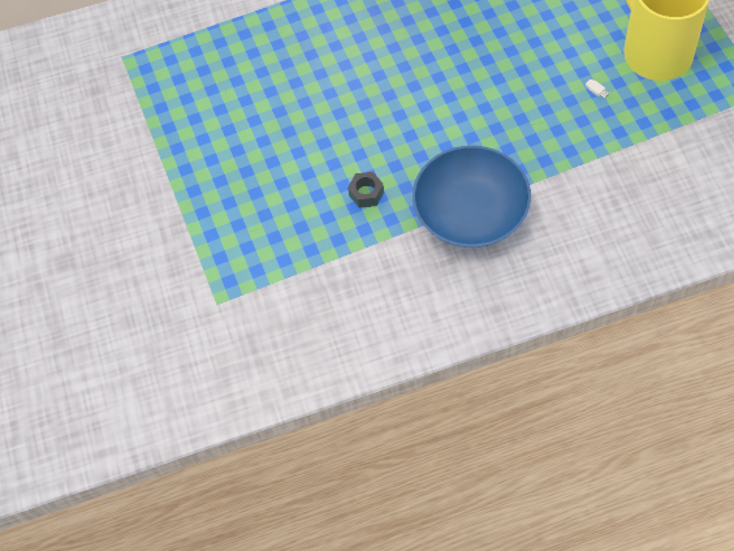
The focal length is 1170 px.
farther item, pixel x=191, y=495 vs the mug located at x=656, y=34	pixel x=191, y=495
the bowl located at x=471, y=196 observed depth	1.21 m
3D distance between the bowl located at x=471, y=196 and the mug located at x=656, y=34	0.26 m
